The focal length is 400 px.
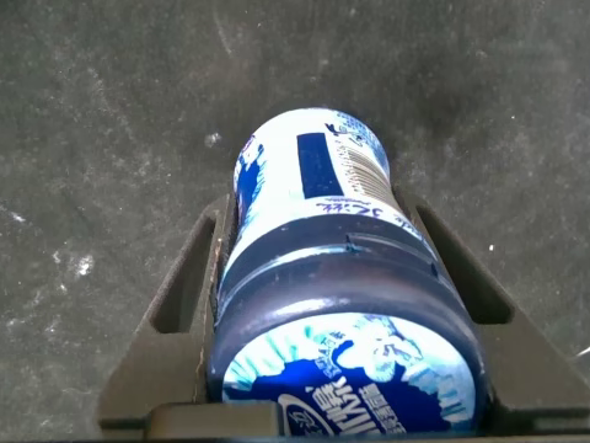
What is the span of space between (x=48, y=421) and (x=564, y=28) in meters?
0.248

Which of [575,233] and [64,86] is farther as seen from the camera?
[575,233]

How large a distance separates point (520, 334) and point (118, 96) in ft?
0.407

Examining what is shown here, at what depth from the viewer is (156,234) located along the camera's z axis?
14.0 cm

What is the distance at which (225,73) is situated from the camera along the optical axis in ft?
0.416

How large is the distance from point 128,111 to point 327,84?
6.6 centimetres

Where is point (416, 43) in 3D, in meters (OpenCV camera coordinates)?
(0.041, -0.060, 0.135)

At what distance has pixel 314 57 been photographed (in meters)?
0.130

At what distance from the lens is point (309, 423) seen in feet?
0.200

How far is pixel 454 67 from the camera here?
0.140 m

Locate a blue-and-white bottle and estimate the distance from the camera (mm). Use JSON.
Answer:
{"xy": [318, 185], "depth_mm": 77}

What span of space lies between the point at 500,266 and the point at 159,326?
0.148 m

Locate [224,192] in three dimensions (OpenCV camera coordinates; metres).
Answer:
(-0.025, -0.010, 0.139)

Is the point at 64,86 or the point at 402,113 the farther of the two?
the point at 402,113

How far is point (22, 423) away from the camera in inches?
6.13

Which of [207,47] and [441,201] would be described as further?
[441,201]

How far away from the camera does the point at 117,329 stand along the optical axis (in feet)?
0.490

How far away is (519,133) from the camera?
0.500 feet
